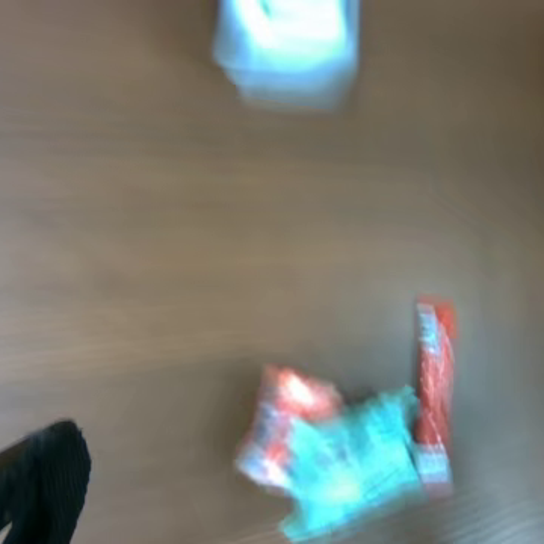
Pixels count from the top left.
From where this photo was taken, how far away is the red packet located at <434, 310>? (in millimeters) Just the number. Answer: 440
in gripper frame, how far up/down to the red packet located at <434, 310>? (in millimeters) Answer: down by 151
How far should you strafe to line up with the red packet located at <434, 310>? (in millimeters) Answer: right by 89
